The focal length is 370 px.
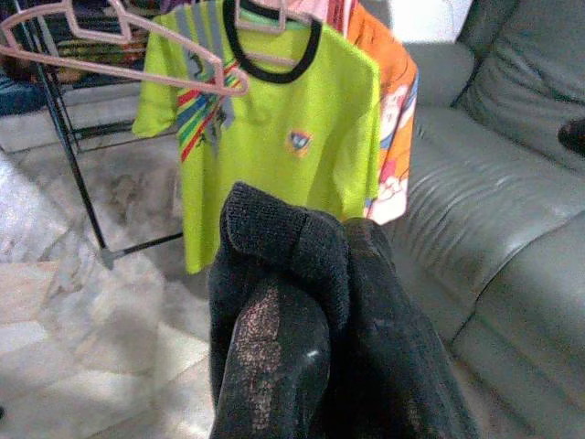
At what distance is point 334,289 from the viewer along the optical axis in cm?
6.7

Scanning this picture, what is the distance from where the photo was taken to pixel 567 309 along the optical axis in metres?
0.598

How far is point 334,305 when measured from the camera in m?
0.067

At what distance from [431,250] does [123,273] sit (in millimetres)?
805

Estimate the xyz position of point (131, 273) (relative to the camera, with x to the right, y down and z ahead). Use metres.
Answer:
(-0.458, 0.155, 1.031)

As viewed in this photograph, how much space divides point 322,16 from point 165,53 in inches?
10.01

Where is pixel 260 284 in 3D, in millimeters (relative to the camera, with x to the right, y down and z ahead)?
(-7, 13, 72)

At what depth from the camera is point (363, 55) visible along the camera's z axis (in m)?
0.516

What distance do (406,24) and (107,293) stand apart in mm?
1068

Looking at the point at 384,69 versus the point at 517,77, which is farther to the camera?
the point at 517,77

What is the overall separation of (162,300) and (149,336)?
102 mm

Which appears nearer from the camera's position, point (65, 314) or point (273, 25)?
point (273, 25)

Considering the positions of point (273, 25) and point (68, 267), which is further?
point (68, 267)

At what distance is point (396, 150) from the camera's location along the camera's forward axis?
708 mm

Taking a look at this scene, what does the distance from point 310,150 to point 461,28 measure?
2.907 ft

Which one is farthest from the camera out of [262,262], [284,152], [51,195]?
[51,195]

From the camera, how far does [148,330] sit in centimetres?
91.5

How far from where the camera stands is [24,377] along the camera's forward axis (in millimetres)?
818

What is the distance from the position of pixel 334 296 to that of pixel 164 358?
91.9 cm

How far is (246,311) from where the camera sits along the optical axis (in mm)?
68

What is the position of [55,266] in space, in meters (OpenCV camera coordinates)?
(-0.667, 0.134, 1.027)

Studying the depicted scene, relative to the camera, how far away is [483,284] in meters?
0.696

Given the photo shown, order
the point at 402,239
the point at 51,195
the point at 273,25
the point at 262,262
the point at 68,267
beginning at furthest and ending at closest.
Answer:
the point at 51,195
the point at 68,267
the point at 402,239
the point at 273,25
the point at 262,262
